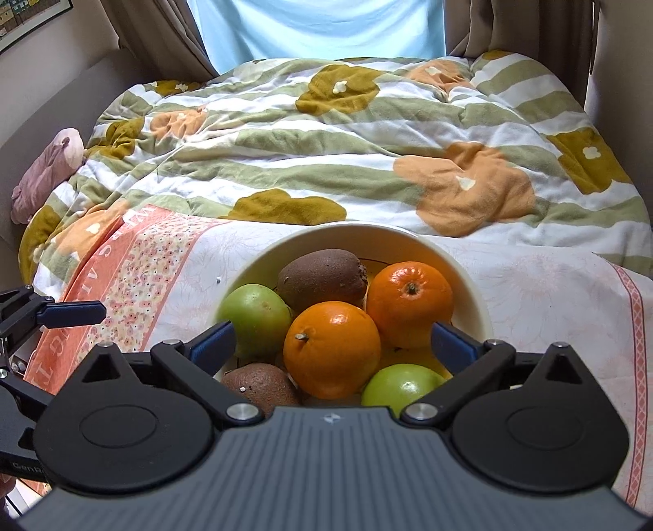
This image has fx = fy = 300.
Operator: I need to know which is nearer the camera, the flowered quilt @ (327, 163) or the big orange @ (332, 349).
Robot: big orange
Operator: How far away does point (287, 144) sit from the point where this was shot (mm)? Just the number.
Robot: 691
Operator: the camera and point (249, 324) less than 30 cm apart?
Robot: Yes
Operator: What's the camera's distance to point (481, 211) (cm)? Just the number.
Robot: 47.8
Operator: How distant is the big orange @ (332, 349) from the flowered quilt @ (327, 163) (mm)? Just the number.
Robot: 503
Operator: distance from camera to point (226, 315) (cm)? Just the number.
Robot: 19.1
